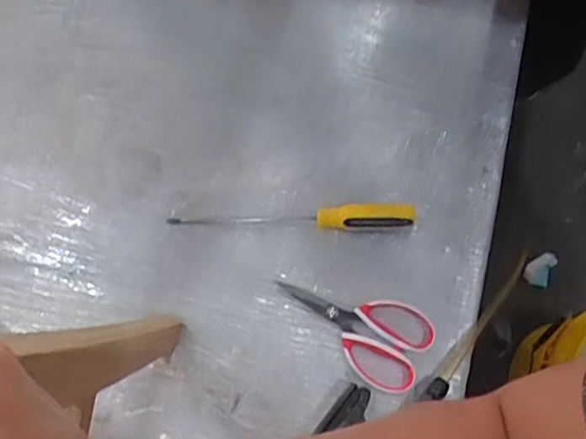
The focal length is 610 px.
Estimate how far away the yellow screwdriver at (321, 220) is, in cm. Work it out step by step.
Opposite edges: (169, 218), (416, 216)
True size across the line of sight ≈ 29.2 cm
Size in pixels = sqrt((416 - 169)^2 + (218 - 216)^2) = 247 px
Depth = focal length * true size / size in pixels = 610 * 29.2 / 247 = 72.1 cm
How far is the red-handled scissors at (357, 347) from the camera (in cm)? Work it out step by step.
Opposite edges: (276, 280), (427, 350)
True size across the line of sight ≈ 19.3 cm
Size in pixels = sqrt((427 - 276)^2 + (350 - 280)^2) = 166 px
Depth = focal length * true size / size in pixels = 610 * 19.3 / 166 = 70.9 cm
